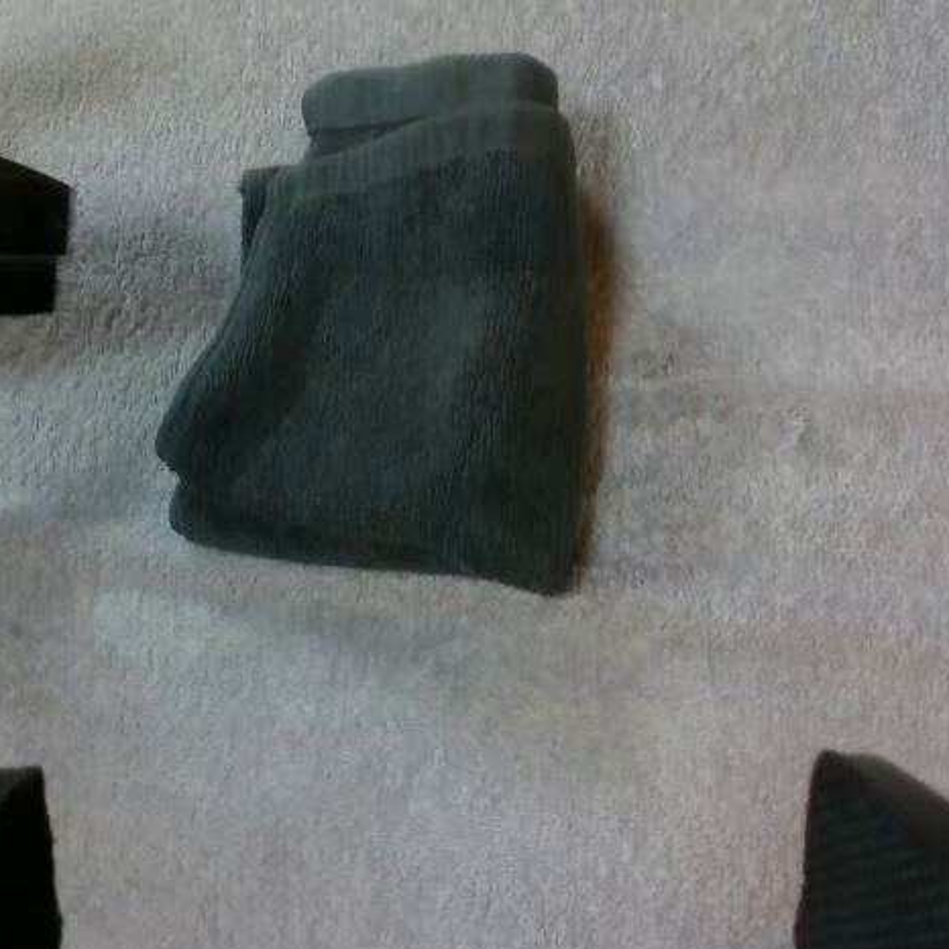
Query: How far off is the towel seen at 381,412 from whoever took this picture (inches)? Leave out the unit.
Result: 13.6
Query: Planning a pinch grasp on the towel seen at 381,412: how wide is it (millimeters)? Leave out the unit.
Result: 104
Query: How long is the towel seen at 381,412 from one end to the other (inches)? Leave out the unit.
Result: 5.8
